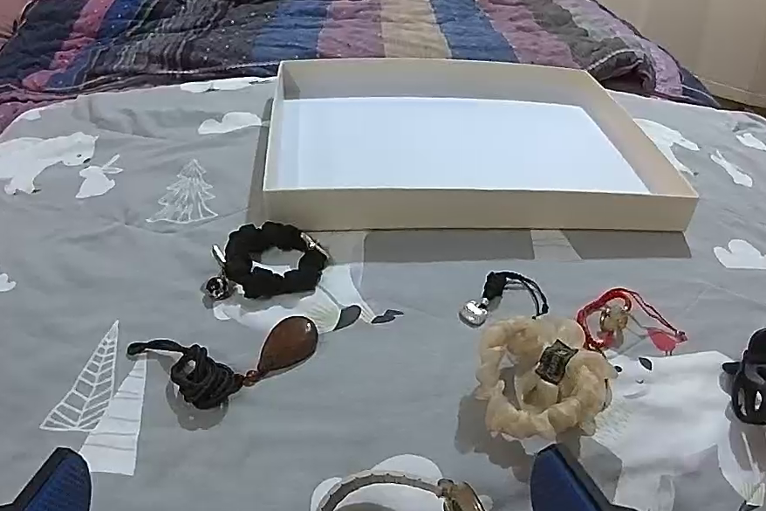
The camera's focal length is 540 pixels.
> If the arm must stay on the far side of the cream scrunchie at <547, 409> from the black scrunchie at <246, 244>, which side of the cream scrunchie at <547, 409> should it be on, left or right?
right
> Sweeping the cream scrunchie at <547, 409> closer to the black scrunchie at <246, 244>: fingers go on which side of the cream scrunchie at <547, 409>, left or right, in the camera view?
right
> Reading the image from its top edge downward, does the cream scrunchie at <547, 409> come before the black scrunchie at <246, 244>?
no
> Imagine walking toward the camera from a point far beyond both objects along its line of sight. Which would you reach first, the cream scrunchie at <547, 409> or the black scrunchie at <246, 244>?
the black scrunchie
